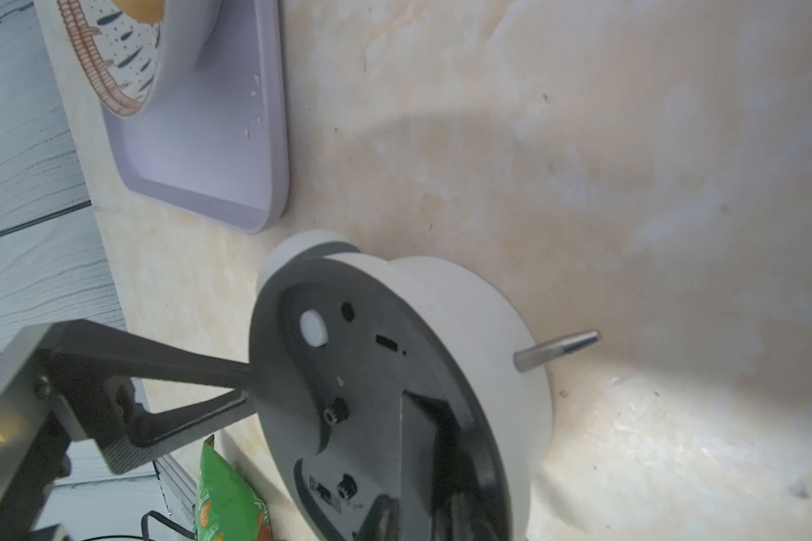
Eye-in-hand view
(1) How far in front of the end effector tip, along its axis, is the patterned bowl located at <135, 57>? Give it in centimeters. Answer in a sentence.
Solution: The patterned bowl located at <135, 57> is 19.3 centimetres ahead.
(2) What side-to-side motion aligns the claw with the patterned bowl located at <135, 57>? Give it in centimeters. Answer in a sentence.
Solution: That's 17.9 centimetres left.
(3) Needed: the hand-frame displacement taking the fingertips to the lilac tray located at <199, 153>. Give it in centimeters. Reply in plain English.
Solution: To get to the lilac tray located at <199, 153>: 15.6 centimetres left, 5.8 centimetres up and 19.5 centimetres forward.
(4) Should the arm shift up or down, in the image from its camera, to be aimed at the patterned bowl located at <135, 57>? Tell me briefly.
Solution: Up, toward the patterned bowl located at <135, 57>.
